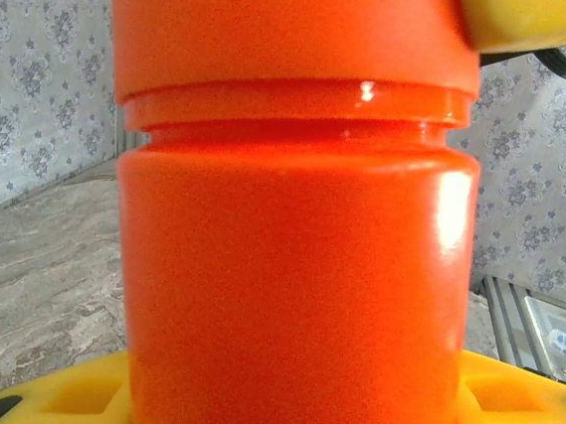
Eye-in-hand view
From the camera's point of view, is the spot at (250, 24) or the spot at (493, 340) farther away?
spot at (493, 340)

The spot at (176, 423) is less than 0.1 m from camera, true?
yes

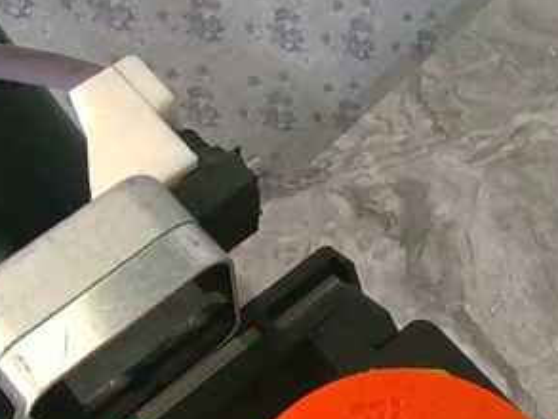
From the camera's point of view, is the spot at (14, 189) or the spot at (153, 82) farther away?
spot at (14, 189)

The spot at (303, 14) is less than 0.4 m from camera, true?
no

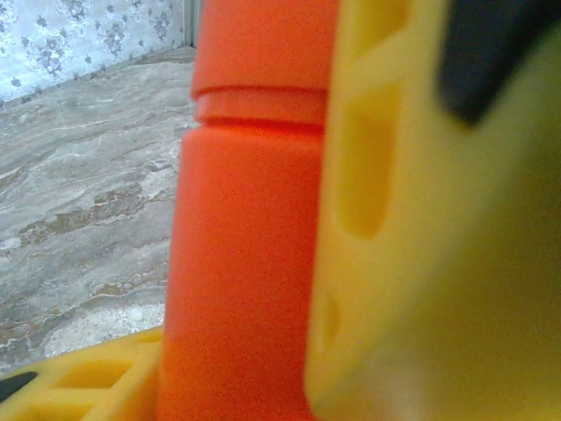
From the camera's point of view, is the spot at (148, 269) or the spot at (130, 63) farther away?
spot at (130, 63)

The spot at (39, 68) is less than 0.24 m from camera, true?
no

